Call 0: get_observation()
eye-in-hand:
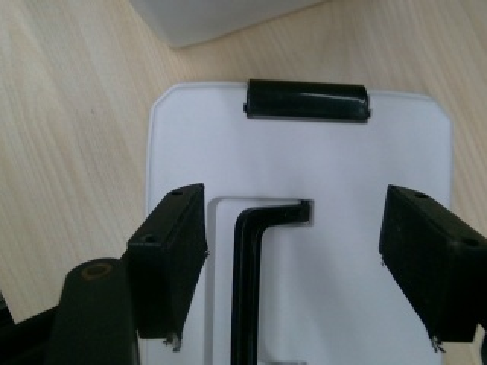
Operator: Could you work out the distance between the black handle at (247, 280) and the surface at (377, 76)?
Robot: 15.1 centimetres
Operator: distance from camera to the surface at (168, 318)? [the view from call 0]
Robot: 7.5 centimetres
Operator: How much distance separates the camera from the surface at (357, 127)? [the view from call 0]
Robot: 18.0 centimetres
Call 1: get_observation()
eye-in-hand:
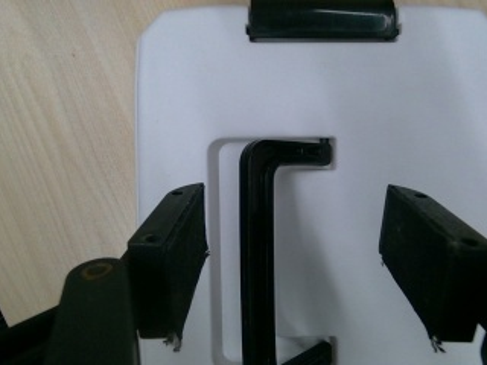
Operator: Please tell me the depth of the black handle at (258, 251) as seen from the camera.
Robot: 13.2 centimetres
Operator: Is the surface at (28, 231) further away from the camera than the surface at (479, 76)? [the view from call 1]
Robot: yes
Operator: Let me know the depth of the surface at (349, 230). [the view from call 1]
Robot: 15.0 centimetres
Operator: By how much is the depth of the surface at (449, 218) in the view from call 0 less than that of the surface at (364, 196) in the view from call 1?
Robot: 7.4 centimetres
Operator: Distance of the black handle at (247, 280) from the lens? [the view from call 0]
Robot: 16.4 centimetres
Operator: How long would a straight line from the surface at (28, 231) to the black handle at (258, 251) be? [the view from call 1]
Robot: 13.5 centimetres
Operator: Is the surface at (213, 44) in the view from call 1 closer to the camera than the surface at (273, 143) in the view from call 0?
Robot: yes
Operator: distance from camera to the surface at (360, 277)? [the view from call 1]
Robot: 15.1 centimetres
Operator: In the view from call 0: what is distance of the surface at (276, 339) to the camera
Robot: 18.7 centimetres
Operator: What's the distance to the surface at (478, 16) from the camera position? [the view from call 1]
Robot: 14.6 centimetres
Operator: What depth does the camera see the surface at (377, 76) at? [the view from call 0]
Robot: 20.9 centimetres
